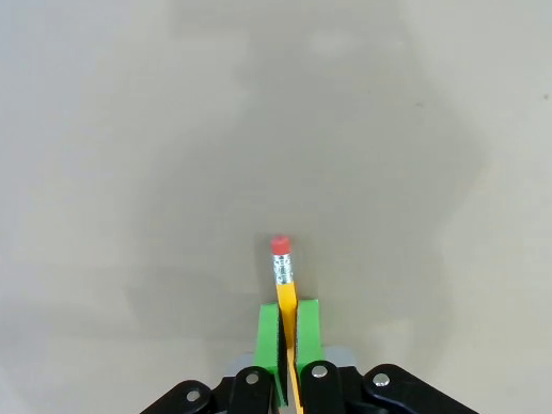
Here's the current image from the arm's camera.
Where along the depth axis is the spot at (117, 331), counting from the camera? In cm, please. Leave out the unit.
16.3
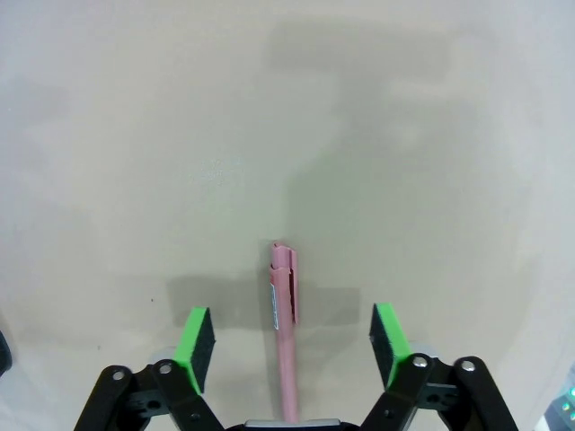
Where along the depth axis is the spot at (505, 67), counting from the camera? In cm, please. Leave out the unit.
12.3
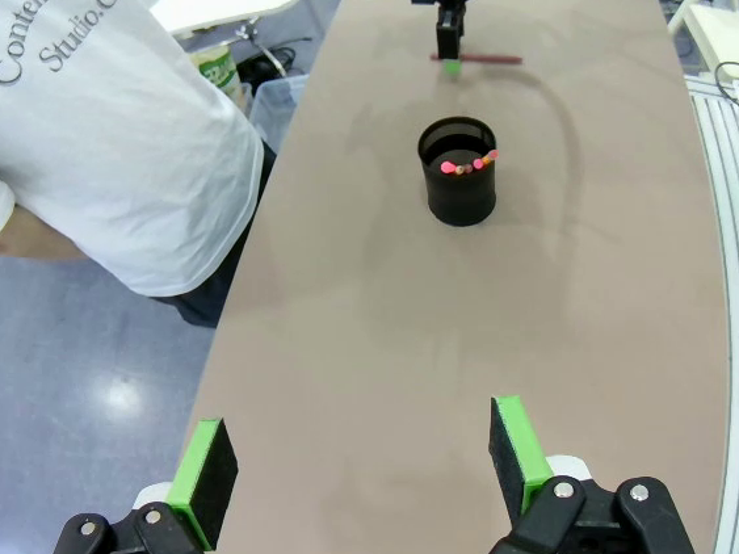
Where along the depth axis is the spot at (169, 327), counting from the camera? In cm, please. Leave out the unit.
170.8
